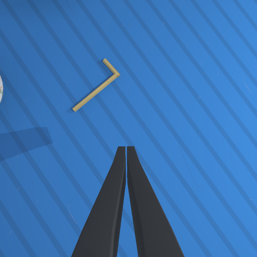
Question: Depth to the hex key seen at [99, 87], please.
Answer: 21.2 cm.

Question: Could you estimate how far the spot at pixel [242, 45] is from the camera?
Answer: 23.7 cm.

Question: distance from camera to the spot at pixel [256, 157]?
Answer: 22.1 cm.

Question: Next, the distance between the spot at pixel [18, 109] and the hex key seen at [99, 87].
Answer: 9.8 cm.

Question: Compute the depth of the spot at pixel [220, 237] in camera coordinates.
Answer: 20.7 cm.

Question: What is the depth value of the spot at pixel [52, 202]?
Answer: 19.8 cm.

